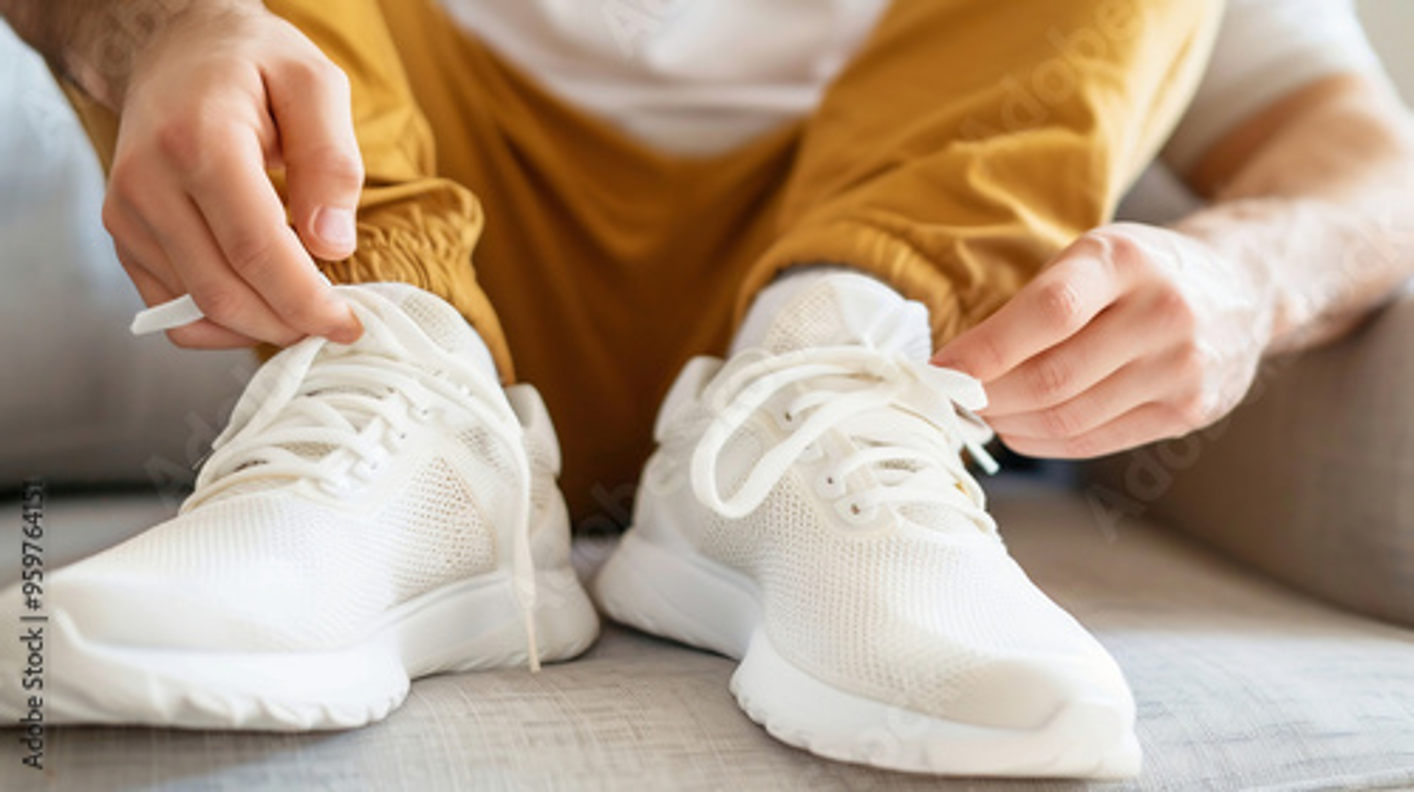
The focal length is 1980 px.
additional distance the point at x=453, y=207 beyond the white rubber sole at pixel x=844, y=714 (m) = 0.17
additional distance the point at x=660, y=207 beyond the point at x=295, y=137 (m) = 0.30
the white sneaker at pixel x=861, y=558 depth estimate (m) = 0.81
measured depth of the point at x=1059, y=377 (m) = 0.86
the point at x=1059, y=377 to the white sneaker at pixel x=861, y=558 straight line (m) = 0.13
